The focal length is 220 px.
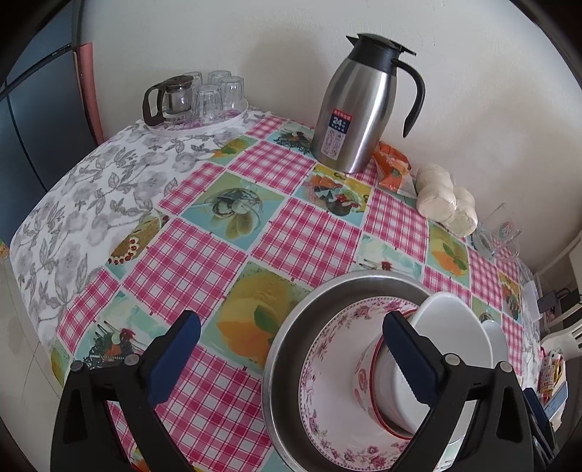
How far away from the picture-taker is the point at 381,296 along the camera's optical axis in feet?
0.679

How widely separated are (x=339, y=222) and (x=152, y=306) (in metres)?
0.280

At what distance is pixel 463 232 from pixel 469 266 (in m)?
0.070

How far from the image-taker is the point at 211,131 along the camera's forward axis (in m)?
0.416

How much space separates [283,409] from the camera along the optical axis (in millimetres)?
139

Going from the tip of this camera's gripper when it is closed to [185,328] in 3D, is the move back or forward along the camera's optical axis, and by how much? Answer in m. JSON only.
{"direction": "back", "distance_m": 0.040}

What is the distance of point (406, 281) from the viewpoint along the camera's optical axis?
0.723 ft

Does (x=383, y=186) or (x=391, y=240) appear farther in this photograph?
(x=383, y=186)

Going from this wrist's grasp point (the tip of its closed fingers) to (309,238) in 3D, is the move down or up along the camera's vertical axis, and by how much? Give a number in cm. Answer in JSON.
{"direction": "up", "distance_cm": 5.0}

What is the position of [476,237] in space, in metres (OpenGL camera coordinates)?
(0.421, 0.027, -0.373)

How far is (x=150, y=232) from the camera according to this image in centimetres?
26.4

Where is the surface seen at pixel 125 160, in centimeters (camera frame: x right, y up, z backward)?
(-33.6, 18.2, -33.6)

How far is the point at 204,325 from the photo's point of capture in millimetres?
218

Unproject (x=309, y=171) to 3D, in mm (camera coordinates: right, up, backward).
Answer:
(34, 140, -380)

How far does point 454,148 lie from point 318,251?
43.5 cm

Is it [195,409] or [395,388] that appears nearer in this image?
[395,388]

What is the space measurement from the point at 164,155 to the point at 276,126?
255mm

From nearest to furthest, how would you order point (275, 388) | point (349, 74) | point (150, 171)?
point (275, 388) < point (349, 74) < point (150, 171)

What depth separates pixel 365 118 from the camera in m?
0.309

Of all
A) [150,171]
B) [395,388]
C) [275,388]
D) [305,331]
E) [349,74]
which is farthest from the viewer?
[150,171]

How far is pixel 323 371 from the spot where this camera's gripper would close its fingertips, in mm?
95

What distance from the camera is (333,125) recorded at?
33.6 cm

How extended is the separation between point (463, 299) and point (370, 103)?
1.196 feet

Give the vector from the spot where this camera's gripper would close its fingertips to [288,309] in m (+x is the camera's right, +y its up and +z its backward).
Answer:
(-0.002, -0.033, -0.115)

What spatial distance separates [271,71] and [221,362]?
613 millimetres

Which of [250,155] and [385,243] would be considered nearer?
[385,243]

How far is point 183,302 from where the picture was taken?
0.227 meters
